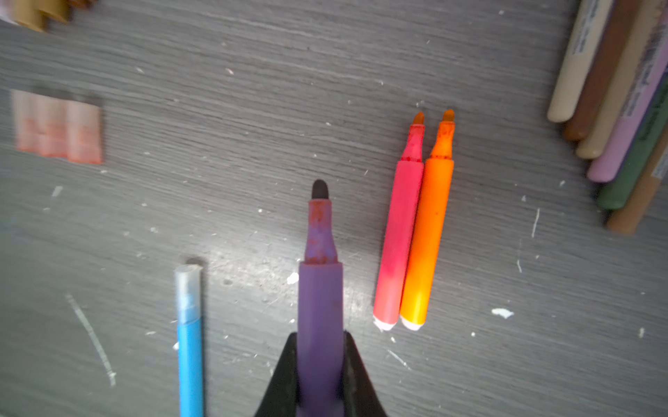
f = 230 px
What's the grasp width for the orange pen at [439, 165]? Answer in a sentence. I'd put it at 1.5 cm.
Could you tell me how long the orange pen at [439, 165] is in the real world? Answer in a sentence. It's about 12.2 cm long.
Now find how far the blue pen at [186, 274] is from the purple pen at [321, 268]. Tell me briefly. Somewhere around 12.9 cm.
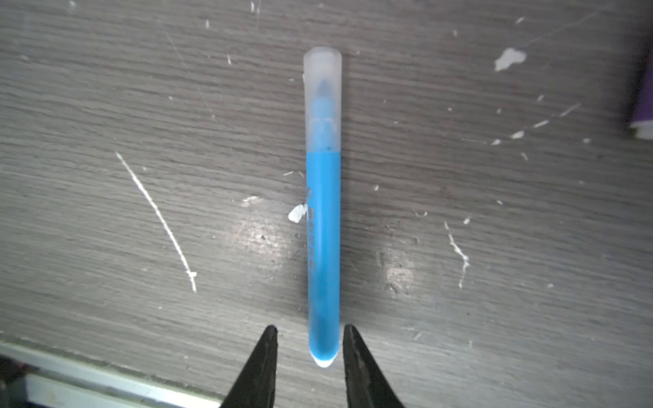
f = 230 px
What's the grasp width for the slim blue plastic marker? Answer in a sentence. I'd put it at 1.4 cm.
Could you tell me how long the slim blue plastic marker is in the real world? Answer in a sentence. It's about 13.2 cm long.
